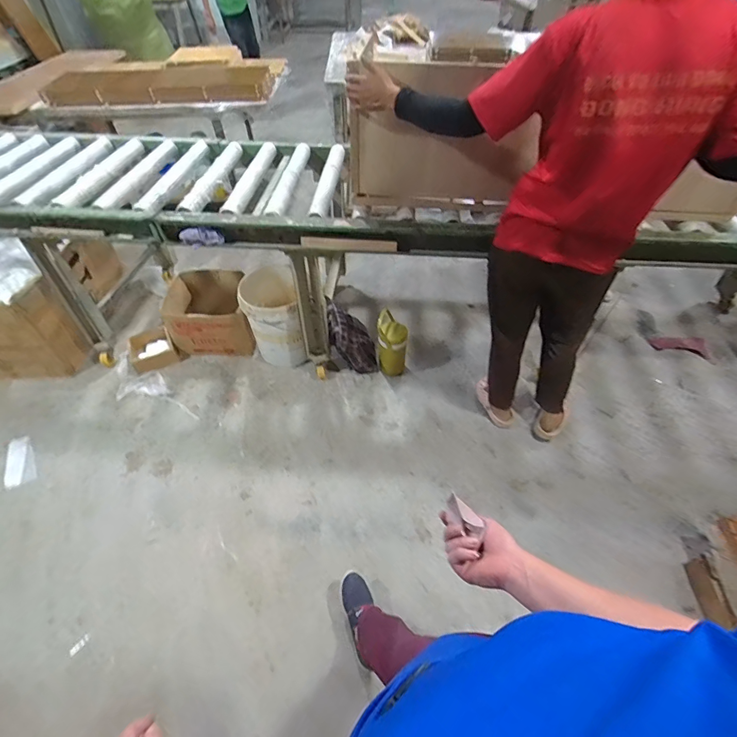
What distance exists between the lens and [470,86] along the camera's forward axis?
1039 mm

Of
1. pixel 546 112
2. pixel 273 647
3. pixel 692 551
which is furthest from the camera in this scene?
pixel 692 551

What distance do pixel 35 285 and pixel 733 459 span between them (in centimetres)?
277.5

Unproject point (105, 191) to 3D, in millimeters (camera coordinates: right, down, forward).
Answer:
(-981, -659, 1497)

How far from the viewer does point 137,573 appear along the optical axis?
1.276 m

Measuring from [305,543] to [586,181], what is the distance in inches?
51.87

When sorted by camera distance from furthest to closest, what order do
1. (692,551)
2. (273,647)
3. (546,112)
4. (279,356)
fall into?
(279,356) > (692,551) > (273,647) > (546,112)

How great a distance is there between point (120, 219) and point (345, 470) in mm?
1153

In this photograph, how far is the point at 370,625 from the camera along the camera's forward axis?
1.039m

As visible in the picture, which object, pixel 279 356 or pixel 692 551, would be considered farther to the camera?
pixel 279 356

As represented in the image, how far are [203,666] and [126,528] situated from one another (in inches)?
21.19

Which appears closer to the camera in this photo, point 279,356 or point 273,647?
point 273,647

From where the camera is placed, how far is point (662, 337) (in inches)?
78.02

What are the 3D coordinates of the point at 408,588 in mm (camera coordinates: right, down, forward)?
(125, 685, 1250)

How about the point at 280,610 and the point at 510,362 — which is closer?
the point at 280,610

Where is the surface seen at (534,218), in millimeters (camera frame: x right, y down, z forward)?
(411, -371, 991)

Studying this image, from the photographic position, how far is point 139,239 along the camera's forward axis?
54.97 inches

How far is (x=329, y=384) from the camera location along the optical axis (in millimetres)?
1778

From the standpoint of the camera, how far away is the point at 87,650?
1.144 metres

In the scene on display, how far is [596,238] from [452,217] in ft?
1.388

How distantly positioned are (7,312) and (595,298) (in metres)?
2.048

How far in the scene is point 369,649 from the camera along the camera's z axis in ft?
3.203

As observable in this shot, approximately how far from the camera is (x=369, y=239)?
4.154 feet
